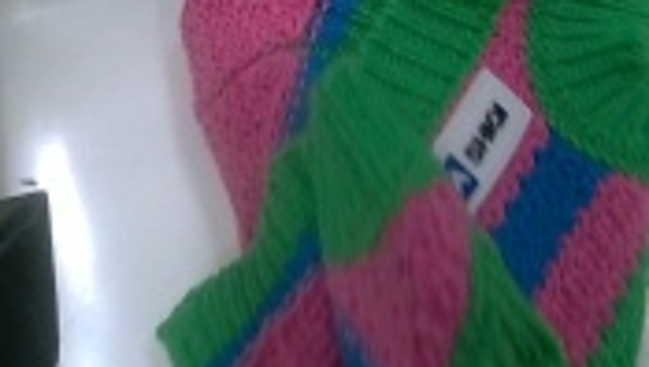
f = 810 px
Where along the depth axis is the point at 554,187, counting from the camera?
It's roughly 6.1 inches from the lens.

Which of the point at 621,38 and the point at 90,9 is at the front, depth-wise?
Should be the point at 621,38.

For this image, is the point at 146,153 less than 3.4 inches away from the camera?
no

I want to know how far the point at 124,153 is from the camera.
Maybe 7.5 inches.

Not the pixel distance, the real one: how far is the point at 146,153 from the point at 621,38?
They're about 4.2 inches apart.

